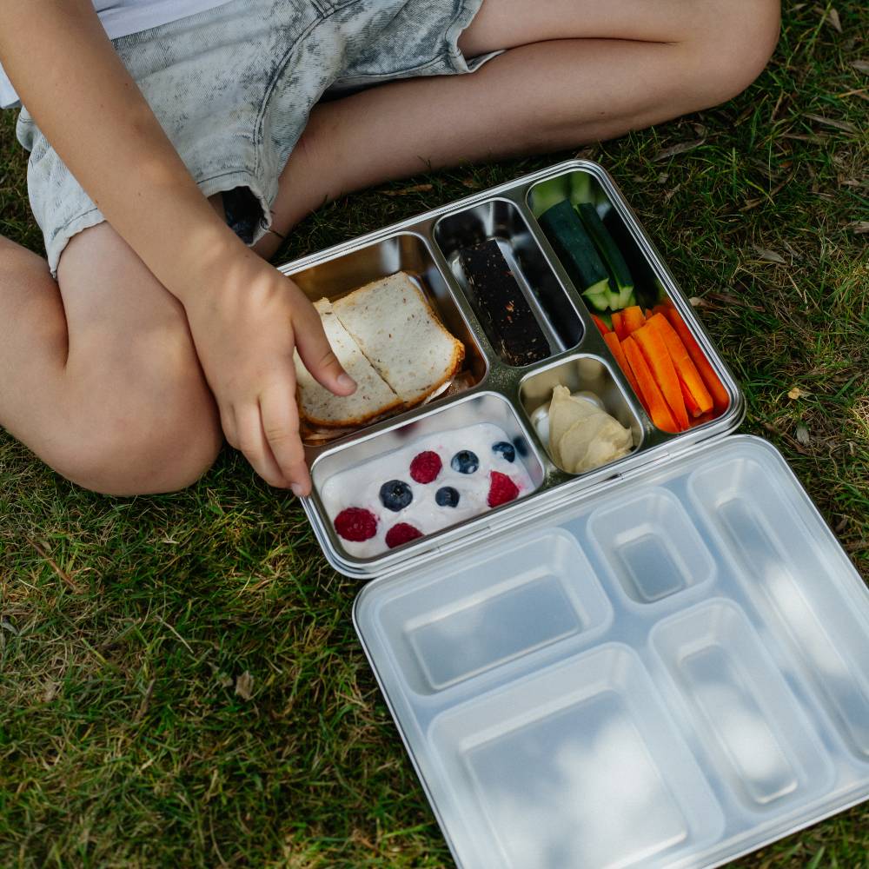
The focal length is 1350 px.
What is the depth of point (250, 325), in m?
0.744
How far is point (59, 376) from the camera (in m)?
0.773
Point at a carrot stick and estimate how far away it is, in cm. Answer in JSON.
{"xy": [663, 371], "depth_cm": 82.5}
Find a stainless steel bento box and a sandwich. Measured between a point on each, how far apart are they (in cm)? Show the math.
Stainless steel bento box: at (483, 361), depth ≈ 82.9 cm
Sandwich: at (381, 354), depth ≈ 85.2 cm
Difference in the image plane ≈ 6.4 cm
Depth difference = 85.2 - 82.9 = 2.3 cm
Total distance = sqrt(difference in the image plane^2 + depth difference^2) = sqrt(6.4^2 + 2.3^2) = 6.8 cm
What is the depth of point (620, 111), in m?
0.918
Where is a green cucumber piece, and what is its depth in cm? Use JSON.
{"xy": [577, 253], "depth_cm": 85.8}
